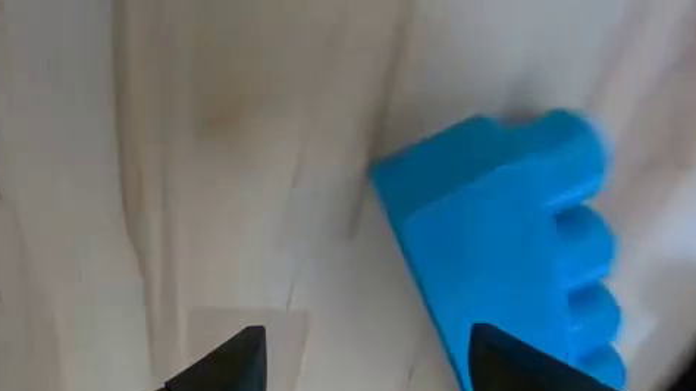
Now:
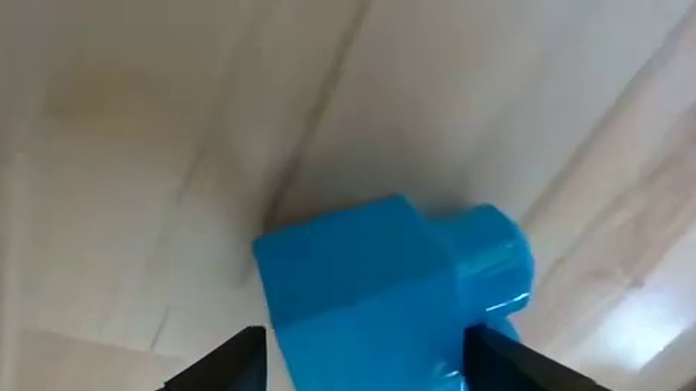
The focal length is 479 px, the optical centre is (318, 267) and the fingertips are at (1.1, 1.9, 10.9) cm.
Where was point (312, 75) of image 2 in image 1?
[387, 37]
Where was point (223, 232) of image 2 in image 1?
[334, 187]
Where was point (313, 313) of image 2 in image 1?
[430, 203]
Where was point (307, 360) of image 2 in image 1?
[427, 252]
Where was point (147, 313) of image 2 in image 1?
[280, 275]
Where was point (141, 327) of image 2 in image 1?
[277, 288]
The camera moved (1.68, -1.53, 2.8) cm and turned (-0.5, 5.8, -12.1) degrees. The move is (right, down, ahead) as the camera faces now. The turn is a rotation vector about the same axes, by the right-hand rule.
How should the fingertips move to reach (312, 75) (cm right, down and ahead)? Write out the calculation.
In image 1: (387, 37)
Lens distortion: small
Without the rotation = (387, 37) rotated by (0.5, -5.8, 12.1) degrees = (385, 50)
Parallax in x = 385 - 312 = 73 px
Pixels from centre = 385 - 318 = 67 px
Depth = (focal length · move right - pixels from centre · move ahead) / parallax = (479 · 1.68 - 67 · 2.8) / 73 = (804.72 - 187.6) / 73 = 617.12 / 73 = 8.5 cm
Right of the camera = (x - centre x) · depth / focal length = (312 - 318) · 8.5 / 479 = -0.1 cm
Down from the camera = (y - centre y) · depth / focal length = (75 - 267) · 8.5 / 479 = -3.4 cm
From the fingertips = (right, down, depth) - fingertips = (-0.1, -3.4, 8.5) - (1.1, 1.9, 10.9) = (-1.2, -5.3, -2.4) cm
Between the fingers? no
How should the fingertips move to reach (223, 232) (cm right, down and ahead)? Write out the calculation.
In image 1: (334, 187)
Lens distortion: small
Without the rotation = (334, 187) rotated by (0.5, -5.8, 12.1) degrees = (303, 183)
Parallax in x = 303 - 223 = 80 px
Pixels from centre = 303 - 318 = -15 px
Depth = (focal length · move right - pixels from centre · move ahead) / parallax = (479 · 1.68 - (-15) · 2.8) / 80 = (804.72 - (-42)) / 80 = 846.72 / 80 = 10.6 cm
Right of the camera = (x - centre x) · depth / focal length = (223 - 318) · 10.6 / 479 = -2.1 cm
Down from the camera = (y - centre y) · depth / focal length = (232 - 267) · 10.6 / 479 = -0.8 cm
From the fingertips = (right, down, depth) - fingertips = (-2.1, -0.8, 10.6) - (1.1, 1.9, 10.9) = (-3.2, -2.7, -0.3) cm
Between the fingers? no
